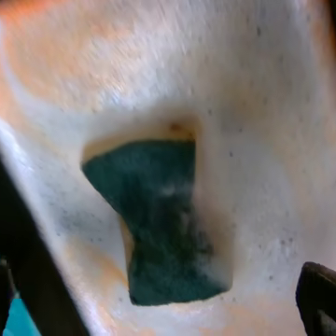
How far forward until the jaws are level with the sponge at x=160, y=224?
5.1 cm
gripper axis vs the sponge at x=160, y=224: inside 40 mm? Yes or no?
yes
